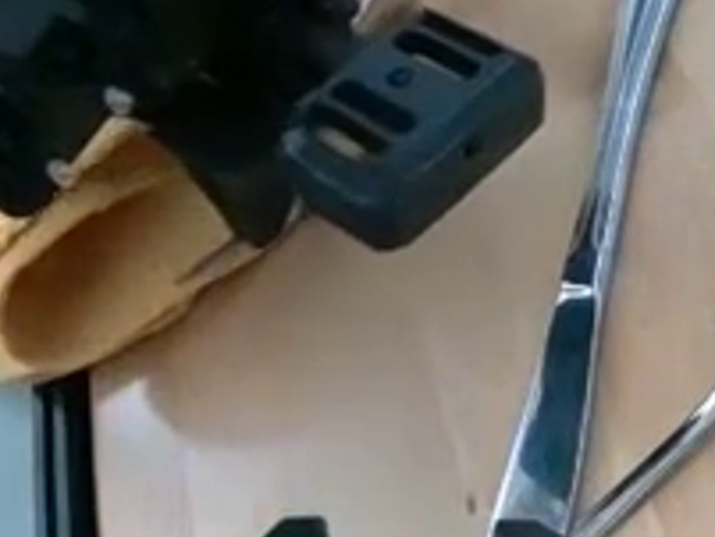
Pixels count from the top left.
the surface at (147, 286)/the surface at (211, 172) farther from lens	the surface at (147, 286)
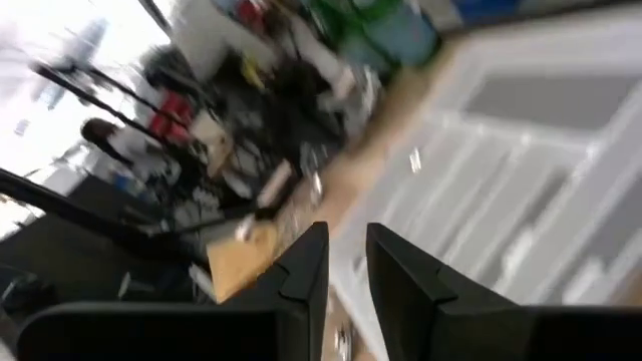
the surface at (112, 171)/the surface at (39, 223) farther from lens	the surface at (112, 171)
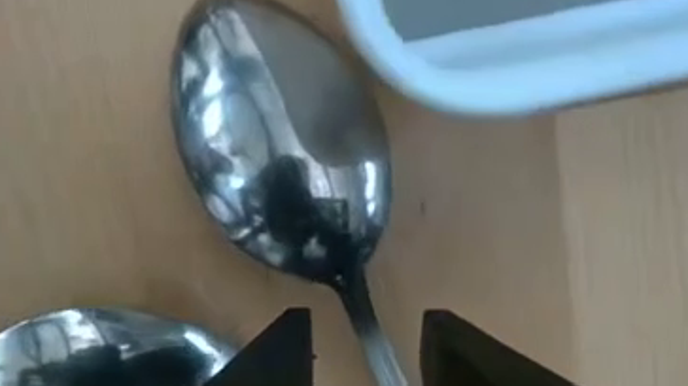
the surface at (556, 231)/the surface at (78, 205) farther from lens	the surface at (556, 231)
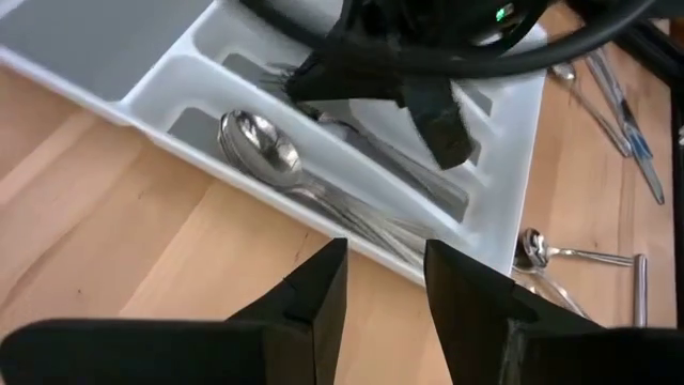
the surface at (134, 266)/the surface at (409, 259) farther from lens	the surface at (409, 259)
